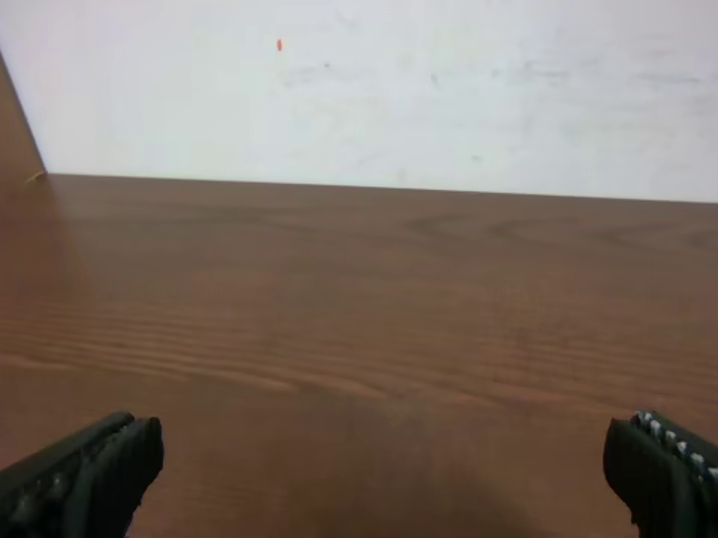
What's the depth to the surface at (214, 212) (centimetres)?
57.1
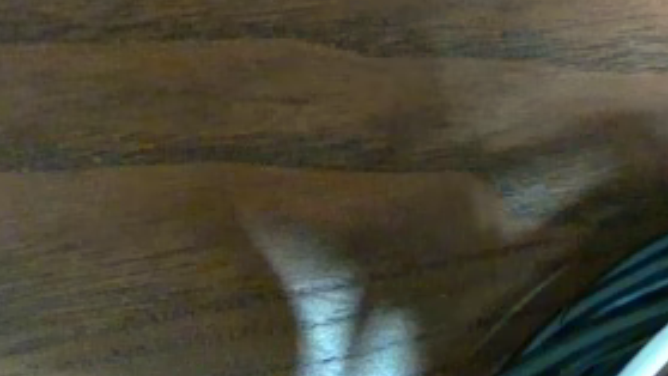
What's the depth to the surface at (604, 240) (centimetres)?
10.7
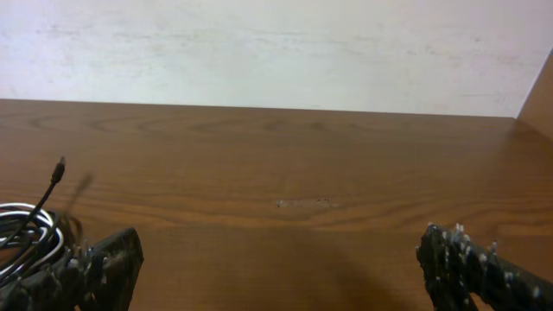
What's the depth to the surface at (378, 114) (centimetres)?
61.4
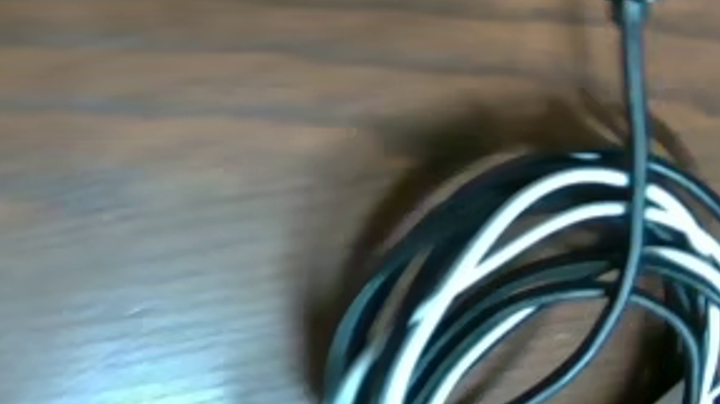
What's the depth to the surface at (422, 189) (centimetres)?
20.6
